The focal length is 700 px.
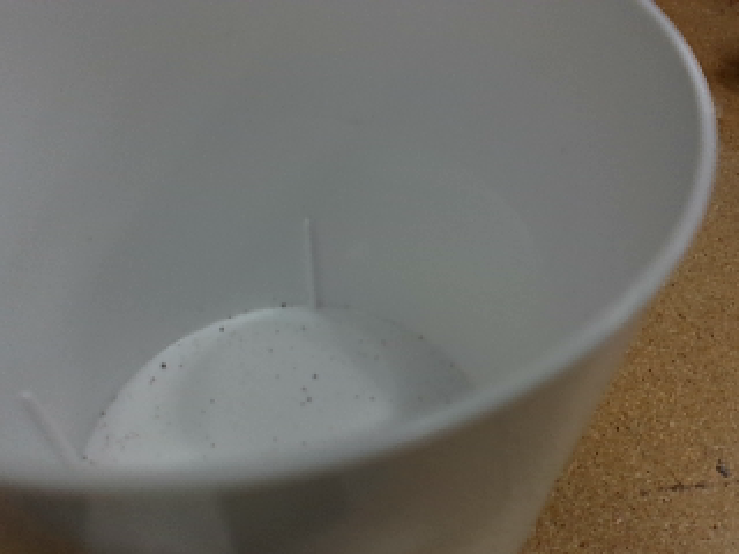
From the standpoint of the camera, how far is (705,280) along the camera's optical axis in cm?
32.8

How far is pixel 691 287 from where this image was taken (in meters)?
0.327

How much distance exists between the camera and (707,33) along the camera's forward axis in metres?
0.450

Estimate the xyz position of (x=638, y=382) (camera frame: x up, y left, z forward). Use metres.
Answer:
(-0.044, -0.108, 0.297)

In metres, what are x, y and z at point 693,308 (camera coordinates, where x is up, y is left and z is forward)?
(-0.014, -0.140, 0.320)

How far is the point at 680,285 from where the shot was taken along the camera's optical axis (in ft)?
1.083

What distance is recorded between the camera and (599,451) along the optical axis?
10.85 inches

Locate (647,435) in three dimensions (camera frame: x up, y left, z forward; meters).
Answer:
(-0.062, -0.105, 0.280)

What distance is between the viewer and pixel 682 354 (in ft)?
0.998

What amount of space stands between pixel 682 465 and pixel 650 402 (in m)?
0.028

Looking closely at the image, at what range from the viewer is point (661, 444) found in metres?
0.277

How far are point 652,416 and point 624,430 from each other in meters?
0.014

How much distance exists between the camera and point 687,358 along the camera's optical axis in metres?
0.303

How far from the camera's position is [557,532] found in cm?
25.4
